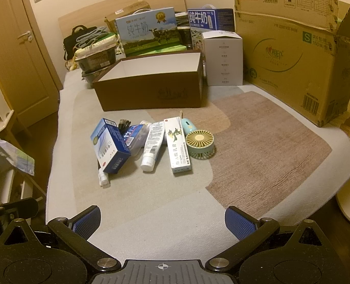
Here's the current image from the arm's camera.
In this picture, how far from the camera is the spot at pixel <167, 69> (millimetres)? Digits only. 748
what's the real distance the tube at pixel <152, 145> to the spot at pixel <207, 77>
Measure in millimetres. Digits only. 371
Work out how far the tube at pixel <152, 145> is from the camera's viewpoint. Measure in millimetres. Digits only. 432
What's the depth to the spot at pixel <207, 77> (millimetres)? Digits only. 656
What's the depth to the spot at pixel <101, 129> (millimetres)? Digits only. 423
